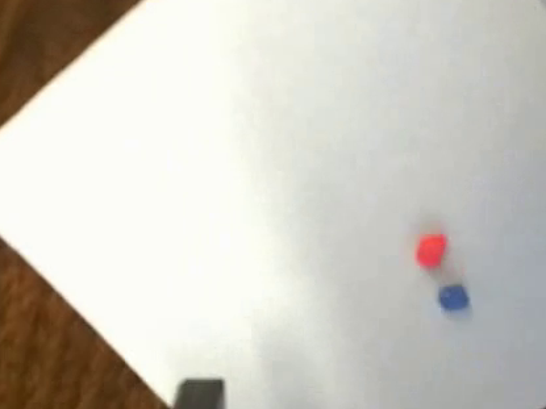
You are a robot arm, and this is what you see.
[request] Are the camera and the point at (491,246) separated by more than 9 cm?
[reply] yes
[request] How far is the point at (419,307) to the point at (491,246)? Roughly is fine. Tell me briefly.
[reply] Approximately 2 cm.
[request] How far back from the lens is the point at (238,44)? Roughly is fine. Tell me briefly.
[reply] I'd estimate 19 cm.
